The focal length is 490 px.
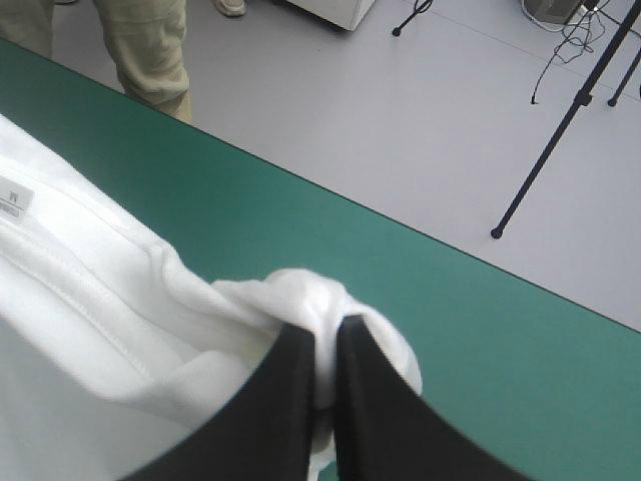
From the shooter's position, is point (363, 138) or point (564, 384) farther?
point (363, 138)

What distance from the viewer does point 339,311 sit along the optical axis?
0.112 m

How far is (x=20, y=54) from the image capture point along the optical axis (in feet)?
1.683

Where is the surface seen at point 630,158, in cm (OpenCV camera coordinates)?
(106.2, -19.9, 170.5)

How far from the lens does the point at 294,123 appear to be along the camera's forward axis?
4.920ft

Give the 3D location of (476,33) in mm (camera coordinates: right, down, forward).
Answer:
(601, -703, 1908)

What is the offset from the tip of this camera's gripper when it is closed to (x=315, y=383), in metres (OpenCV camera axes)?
(-0.002, 0.002, -0.019)

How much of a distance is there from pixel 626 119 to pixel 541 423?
1784 millimetres

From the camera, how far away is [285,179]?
1.601 ft

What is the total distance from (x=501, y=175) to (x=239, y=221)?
1268mm

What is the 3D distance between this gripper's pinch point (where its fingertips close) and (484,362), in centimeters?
34.3

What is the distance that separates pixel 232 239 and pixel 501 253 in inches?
43.72

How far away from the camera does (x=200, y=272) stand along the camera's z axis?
1.376 feet

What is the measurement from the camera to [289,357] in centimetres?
9.4

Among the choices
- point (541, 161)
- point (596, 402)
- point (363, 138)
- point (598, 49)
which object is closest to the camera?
point (596, 402)

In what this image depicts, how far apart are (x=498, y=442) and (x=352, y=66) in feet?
4.803

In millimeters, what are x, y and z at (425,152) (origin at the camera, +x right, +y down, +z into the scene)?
(328, -199, 1533)

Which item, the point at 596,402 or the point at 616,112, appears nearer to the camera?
the point at 596,402

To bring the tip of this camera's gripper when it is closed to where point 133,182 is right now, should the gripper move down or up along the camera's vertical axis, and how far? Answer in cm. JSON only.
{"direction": "up", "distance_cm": 6.4}

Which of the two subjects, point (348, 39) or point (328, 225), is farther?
point (348, 39)

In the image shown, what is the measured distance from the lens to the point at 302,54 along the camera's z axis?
1.667 meters

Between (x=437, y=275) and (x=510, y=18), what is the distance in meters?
1.881

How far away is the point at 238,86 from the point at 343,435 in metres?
1.534

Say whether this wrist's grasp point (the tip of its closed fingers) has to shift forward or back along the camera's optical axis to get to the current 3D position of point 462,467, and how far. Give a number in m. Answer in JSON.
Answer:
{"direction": "back", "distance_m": 0.061}

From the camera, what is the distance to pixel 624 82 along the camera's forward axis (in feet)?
6.164

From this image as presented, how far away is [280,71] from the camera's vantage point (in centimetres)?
160.6

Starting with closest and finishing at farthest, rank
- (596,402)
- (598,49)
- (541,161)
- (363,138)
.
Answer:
(596,402) < (541,161) < (363,138) < (598,49)
